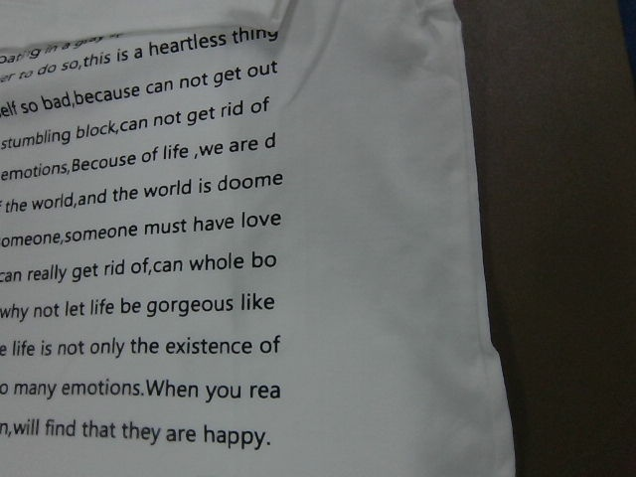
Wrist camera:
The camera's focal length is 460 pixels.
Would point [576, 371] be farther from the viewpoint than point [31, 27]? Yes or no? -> No.
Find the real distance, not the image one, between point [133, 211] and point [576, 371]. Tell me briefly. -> Best guess: 24.8 cm.
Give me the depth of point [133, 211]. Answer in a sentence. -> Its depth is about 27.4 cm.
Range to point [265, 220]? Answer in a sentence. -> Its depth is about 25.2 cm.
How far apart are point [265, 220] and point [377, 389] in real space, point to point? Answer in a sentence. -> I'd say 10.5 cm.
